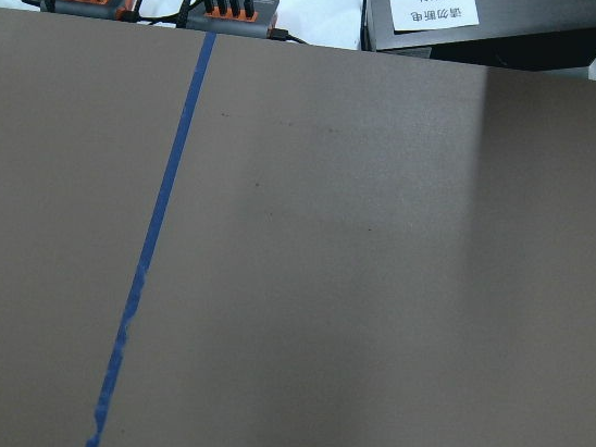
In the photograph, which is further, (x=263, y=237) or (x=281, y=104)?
(x=281, y=104)

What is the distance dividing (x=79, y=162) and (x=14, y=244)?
0.287 ft

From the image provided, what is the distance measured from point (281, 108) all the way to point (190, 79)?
0.287 feet

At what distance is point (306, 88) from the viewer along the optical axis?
43.9 cm

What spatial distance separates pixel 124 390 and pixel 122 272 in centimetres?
9.3

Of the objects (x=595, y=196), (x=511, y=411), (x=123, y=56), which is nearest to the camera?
(x=511, y=411)

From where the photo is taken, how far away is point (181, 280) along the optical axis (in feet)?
1.325

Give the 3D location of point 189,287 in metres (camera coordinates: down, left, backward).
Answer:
(0.051, 0.086, -0.401)

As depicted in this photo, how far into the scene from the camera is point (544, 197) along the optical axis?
1.298ft

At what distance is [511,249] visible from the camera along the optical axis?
387mm

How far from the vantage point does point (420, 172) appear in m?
0.410

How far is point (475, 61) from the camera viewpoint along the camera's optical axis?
503 mm

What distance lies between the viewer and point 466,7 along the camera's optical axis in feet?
1.588

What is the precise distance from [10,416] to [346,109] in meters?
0.363

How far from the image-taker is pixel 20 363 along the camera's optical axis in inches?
15.63

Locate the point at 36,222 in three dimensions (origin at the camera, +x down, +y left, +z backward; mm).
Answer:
(-1, 223, -429)

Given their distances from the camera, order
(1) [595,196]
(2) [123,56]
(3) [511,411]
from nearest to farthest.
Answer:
(3) [511,411]
(1) [595,196]
(2) [123,56]

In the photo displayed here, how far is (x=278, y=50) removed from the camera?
45.1 cm

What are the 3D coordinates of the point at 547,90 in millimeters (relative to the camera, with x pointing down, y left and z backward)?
(-111, -208, -419)

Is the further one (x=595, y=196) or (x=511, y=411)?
(x=595, y=196)

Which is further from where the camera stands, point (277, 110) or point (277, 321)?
point (277, 110)

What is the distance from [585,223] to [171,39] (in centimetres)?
38.6

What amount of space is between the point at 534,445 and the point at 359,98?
29.8 cm
